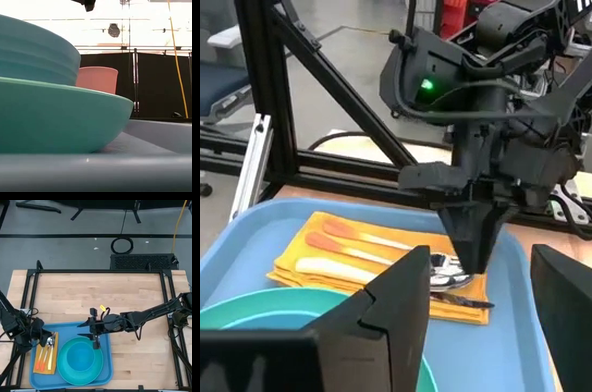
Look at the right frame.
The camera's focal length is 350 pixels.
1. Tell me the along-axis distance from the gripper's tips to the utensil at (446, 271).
24.9 cm.
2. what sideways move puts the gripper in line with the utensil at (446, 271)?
Left 1.0 cm.
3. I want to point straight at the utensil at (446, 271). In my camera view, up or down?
Down.
